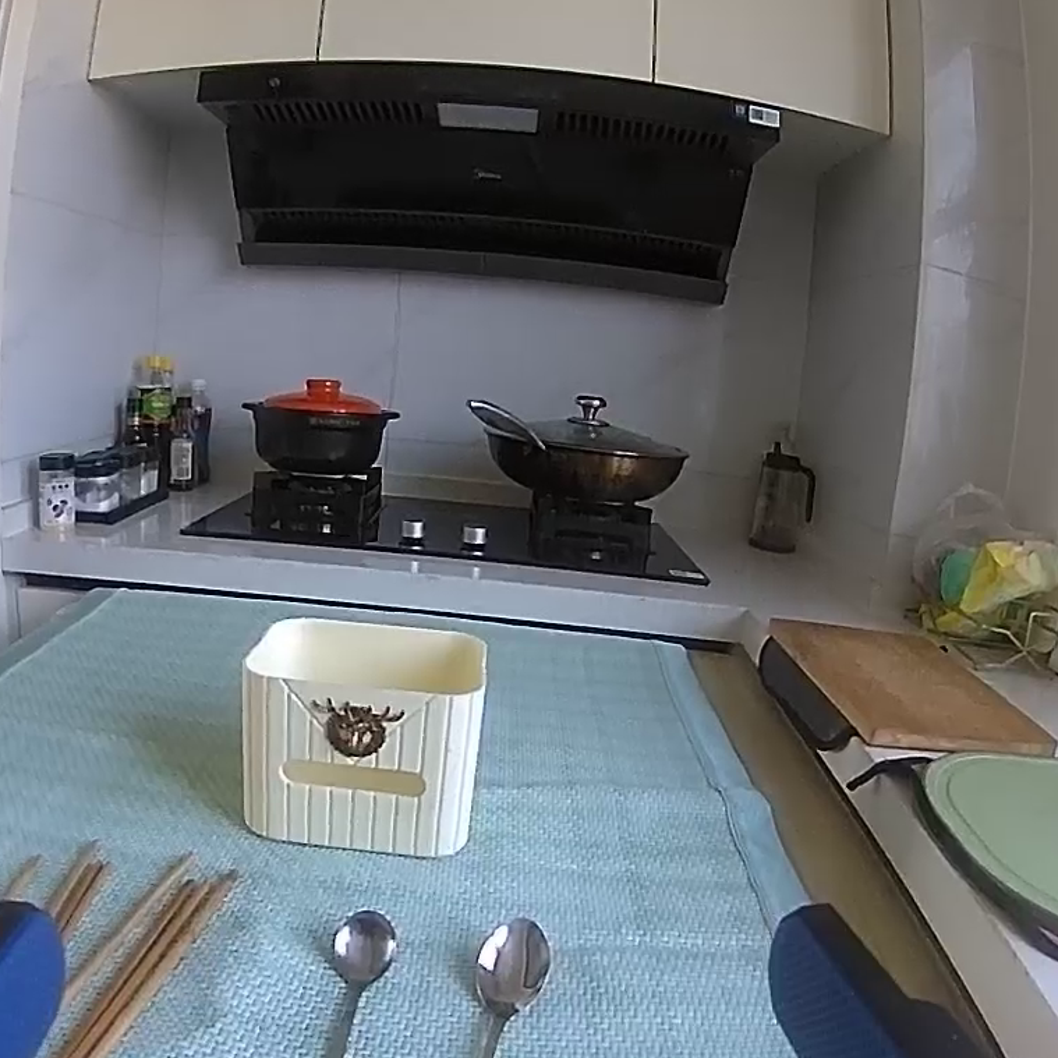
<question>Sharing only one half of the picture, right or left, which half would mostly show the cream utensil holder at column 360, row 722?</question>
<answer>left</answer>
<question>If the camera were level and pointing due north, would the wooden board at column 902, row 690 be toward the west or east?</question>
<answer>east</answer>
